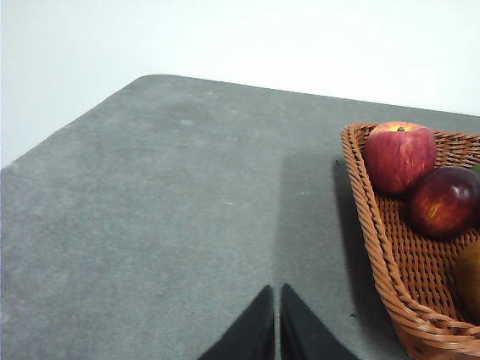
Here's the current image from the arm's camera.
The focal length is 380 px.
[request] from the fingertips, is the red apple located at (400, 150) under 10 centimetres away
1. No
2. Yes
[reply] 1
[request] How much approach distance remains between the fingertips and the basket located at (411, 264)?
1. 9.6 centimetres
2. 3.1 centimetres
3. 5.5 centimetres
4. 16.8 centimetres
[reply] 4
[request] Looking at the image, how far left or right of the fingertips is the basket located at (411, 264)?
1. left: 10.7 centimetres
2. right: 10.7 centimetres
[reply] 2
